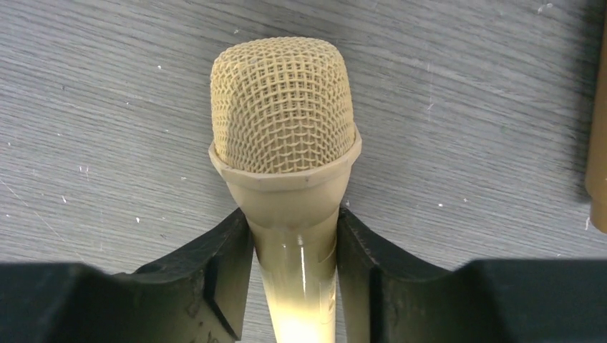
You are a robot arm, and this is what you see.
**Question:** quick q: the spot at pixel (185, 75) farther from cam than the spot at pixel (363, 309)? (Y/N)
**Answer:** Y

**Question:** what is distance of the spot at pixel (391, 163) to the camera
**Answer:** 137 millimeters

**Question:** Tell me the distance between the spot at pixel (327, 166) and the spot at pixel (583, 38).
**Answer:** 106 millimeters

**Question:** Could you estimate how far the spot at pixel (598, 203) is from the camera?
**Answer:** 129 millimeters

**Question:** From the camera's viewpoint, is the spot at pixel (84, 212) closer in than the spot at pixel (327, 166)? (Y/N)
**Answer:** N

